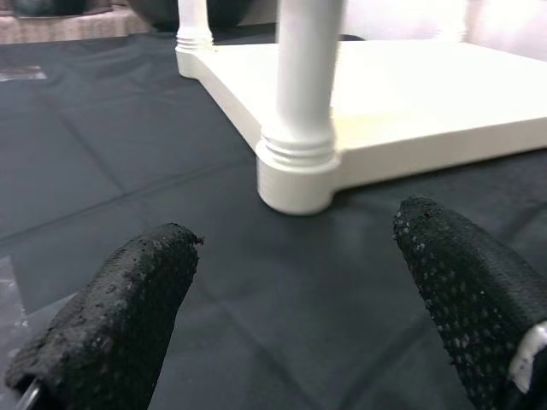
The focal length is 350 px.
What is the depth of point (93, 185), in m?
0.226
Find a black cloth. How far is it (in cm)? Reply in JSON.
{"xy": [302, 315], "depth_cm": 15.3}
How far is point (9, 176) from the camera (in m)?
0.227
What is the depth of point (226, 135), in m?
0.300
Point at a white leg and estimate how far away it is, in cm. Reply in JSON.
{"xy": [194, 38], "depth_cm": 41.8}
